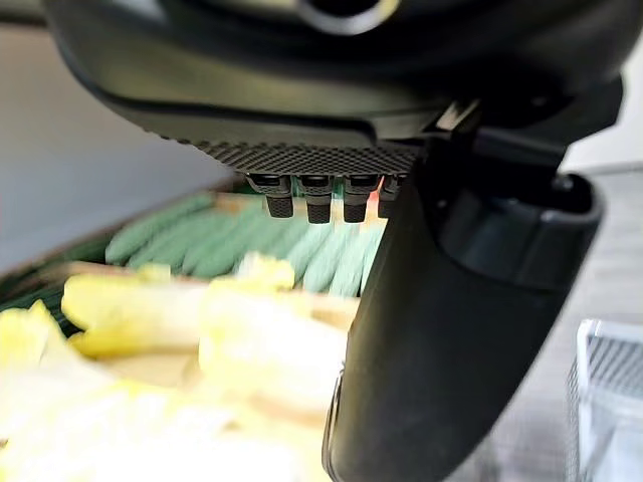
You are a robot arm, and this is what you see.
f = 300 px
- camera-to-point (x=346, y=180) distance: 13 centimetres
- point (x=364, y=158) observed depth: 7 centimetres
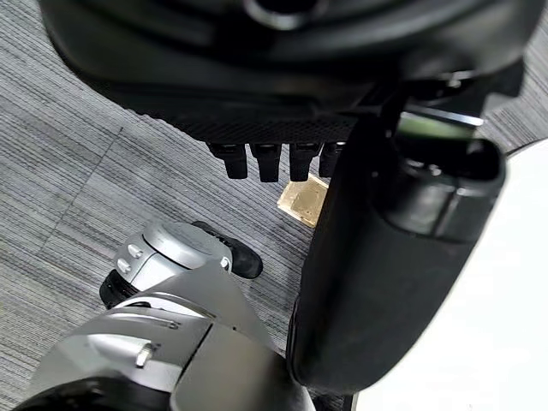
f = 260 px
- camera-to-point (x=22, y=385) distance: 55 centimetres
- point (x=68, y=202) observed depth: 56 centimetres
